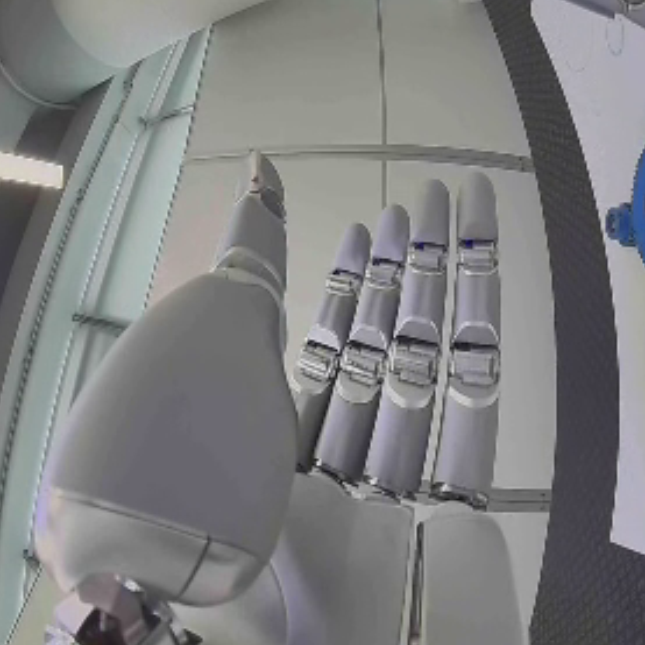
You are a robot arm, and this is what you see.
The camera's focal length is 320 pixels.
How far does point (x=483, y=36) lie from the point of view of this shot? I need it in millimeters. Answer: 1138 mm
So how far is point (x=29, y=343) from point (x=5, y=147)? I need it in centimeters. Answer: 89.8 cm
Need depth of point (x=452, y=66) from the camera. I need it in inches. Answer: 44.3 in
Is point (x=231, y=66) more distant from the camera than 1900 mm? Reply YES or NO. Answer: NO
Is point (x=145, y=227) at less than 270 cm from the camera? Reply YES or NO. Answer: YES
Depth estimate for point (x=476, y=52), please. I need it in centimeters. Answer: 112.5 cm
